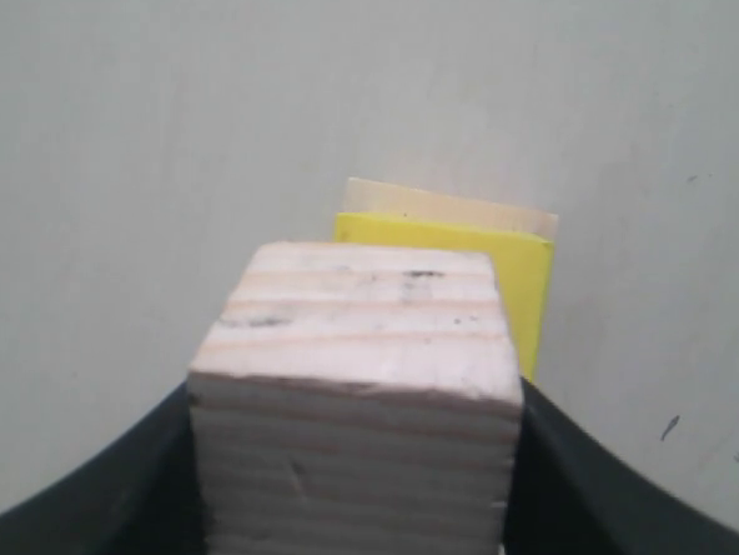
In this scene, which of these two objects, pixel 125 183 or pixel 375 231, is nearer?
pixel 375 231

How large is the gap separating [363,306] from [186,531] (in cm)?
4.3

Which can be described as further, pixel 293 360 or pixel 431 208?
pixel 431 208

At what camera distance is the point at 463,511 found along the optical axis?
9.3 cm

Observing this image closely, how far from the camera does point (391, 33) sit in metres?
0.30

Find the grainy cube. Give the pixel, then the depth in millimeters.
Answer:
(360, 409), 83 millimeters

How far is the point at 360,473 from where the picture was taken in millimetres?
88

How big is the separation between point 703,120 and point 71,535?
29.4 cm

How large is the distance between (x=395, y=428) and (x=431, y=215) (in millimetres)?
148

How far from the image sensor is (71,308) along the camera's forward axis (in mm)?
345

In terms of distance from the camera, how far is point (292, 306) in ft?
0.32

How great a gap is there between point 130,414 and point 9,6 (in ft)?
0.77

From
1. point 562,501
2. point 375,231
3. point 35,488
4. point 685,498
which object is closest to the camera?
point 562,501

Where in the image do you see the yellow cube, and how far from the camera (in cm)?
[516,276], 16.6 cm

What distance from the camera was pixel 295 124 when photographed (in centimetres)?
31.0

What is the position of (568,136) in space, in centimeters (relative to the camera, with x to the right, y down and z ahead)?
(9.3, -6.6, 28.8)

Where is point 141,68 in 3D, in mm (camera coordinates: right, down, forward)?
(-120, -110, 320)

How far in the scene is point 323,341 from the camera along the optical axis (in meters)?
0.09

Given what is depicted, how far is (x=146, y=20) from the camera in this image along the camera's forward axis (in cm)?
31.7
